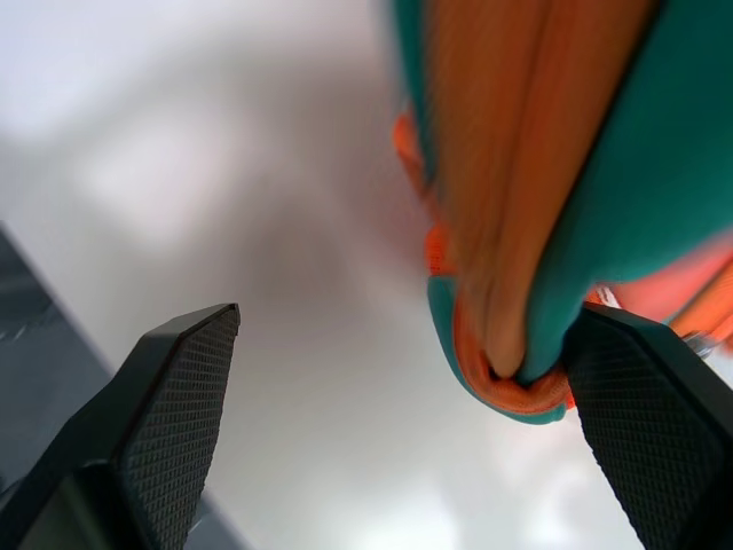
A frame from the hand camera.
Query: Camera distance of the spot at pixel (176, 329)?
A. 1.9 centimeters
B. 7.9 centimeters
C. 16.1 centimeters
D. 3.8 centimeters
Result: B
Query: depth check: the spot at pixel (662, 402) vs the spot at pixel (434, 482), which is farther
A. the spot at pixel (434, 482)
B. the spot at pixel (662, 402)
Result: A
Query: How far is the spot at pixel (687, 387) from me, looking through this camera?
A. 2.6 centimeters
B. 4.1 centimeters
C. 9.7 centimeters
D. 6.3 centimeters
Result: D
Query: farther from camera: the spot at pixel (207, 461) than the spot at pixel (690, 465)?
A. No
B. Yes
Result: B
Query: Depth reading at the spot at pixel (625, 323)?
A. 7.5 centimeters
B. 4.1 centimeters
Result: A
